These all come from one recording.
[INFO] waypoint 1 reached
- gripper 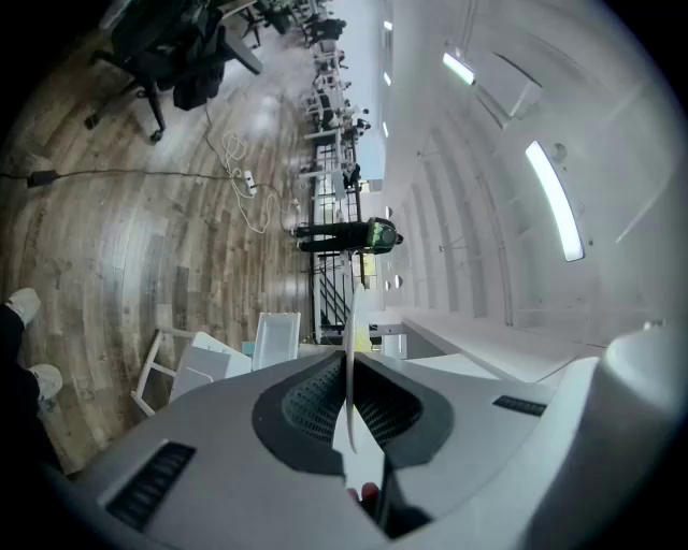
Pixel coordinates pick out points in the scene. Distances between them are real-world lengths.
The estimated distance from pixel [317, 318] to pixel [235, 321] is 6.5 feet.
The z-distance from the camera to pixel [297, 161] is 8.3 feet.
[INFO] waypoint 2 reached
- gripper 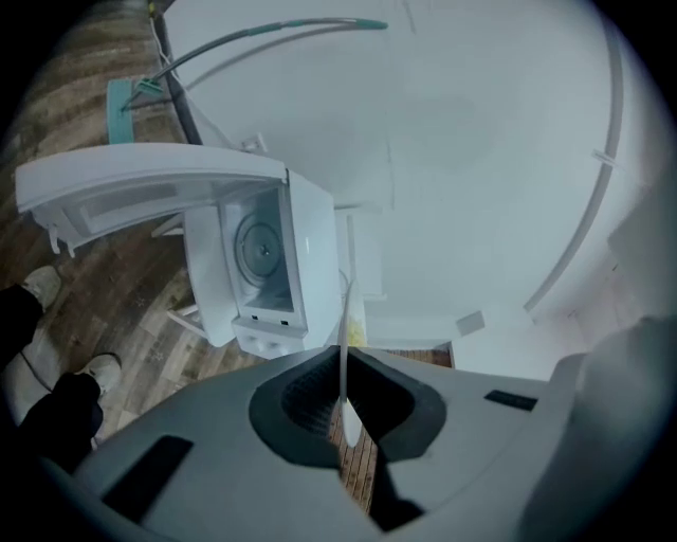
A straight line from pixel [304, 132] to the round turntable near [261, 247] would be 1.5 feet long.
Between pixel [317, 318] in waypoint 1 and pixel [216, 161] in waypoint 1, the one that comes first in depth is pixel [216, 161] in waypoint 1.
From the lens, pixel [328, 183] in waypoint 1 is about 11.9 feet away.
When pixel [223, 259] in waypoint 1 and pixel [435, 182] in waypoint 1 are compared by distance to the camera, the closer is pixel [223, 259] in waypoint 1.
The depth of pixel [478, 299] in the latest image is 3.1 feet.
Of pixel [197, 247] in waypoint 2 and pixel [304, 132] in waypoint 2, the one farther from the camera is pixel [304, 132] in waypoint 2.
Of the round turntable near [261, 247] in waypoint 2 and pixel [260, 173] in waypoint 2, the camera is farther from the round turntable near [261, 247] in waypoint 2.
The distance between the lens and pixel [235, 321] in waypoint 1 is 3.9 feet.
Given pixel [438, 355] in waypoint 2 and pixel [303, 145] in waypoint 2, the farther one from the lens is pixel [438, 355] in waypoint 2.
